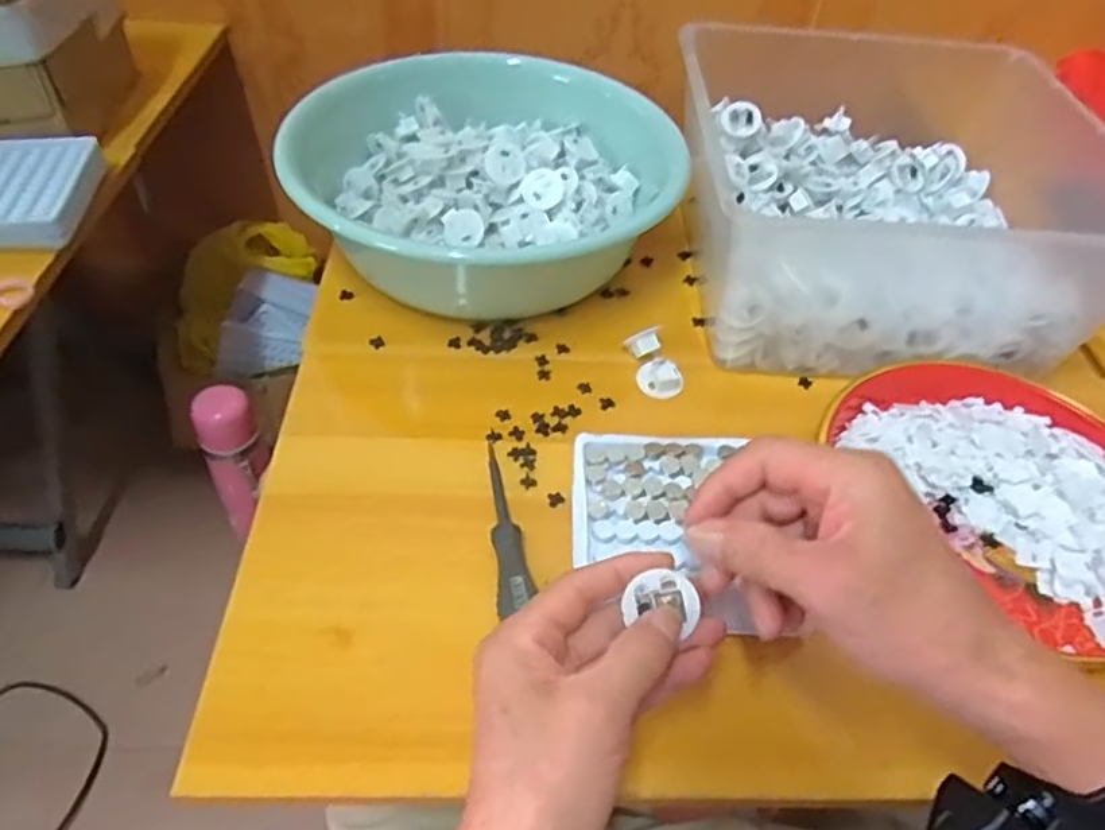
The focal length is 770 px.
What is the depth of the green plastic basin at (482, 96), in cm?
64.0
